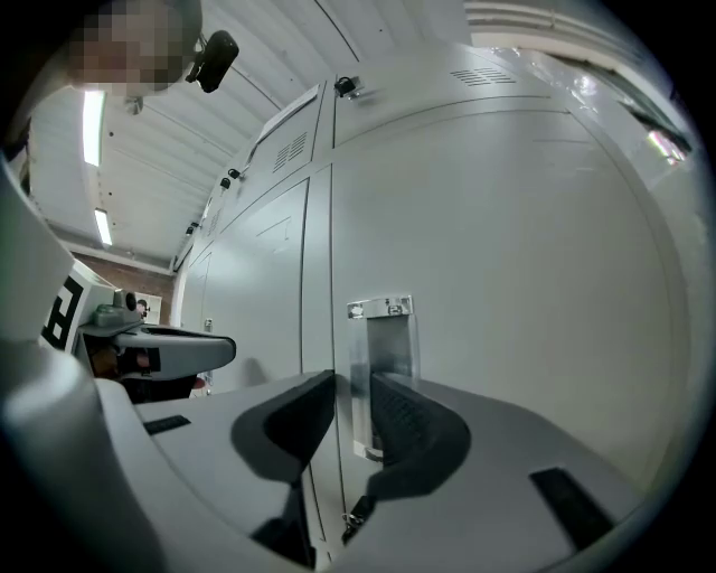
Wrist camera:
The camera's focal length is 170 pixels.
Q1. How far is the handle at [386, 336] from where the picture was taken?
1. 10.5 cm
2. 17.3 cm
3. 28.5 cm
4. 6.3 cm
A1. 1

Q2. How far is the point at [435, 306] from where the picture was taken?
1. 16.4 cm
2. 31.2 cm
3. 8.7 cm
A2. 3

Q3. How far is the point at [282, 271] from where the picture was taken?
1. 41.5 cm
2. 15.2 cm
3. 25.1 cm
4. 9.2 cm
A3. 2

